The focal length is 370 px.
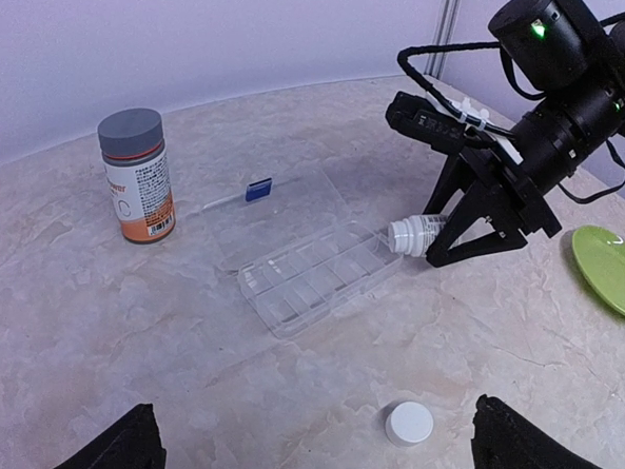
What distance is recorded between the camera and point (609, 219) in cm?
43.6

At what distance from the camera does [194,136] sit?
454 millimetres

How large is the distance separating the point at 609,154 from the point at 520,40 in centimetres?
57.1

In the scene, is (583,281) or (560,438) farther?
(583,281)

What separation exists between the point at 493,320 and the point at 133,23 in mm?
557

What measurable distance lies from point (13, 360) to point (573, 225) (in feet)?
2.020

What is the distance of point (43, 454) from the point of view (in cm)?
16.4

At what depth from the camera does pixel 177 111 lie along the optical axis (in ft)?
1.662

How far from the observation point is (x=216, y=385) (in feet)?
0.736

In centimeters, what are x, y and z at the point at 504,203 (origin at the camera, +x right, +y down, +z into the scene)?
(13.4, -2.2, 23.6)

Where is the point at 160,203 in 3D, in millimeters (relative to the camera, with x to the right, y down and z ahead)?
(-125, -26, 291)

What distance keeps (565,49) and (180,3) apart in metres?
0.481

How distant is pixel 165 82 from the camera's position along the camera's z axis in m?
0.503

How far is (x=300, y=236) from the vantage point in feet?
1.106

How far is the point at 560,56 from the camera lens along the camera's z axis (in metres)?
0.188

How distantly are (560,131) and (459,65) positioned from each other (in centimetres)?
68.6

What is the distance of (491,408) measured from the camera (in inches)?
3.27

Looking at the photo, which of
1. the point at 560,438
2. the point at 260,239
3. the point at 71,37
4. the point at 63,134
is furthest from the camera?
the point at 63,134

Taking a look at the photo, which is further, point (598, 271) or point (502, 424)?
point (598, 271)

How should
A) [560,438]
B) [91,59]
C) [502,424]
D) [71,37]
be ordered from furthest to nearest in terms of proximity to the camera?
[91,59] → [71,37] → [560,438] → [502,424]

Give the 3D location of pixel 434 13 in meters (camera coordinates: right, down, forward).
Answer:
(0.280, -0.509, 0.721)

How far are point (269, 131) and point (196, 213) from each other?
0.615 ft

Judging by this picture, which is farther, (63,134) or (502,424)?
(63,134)
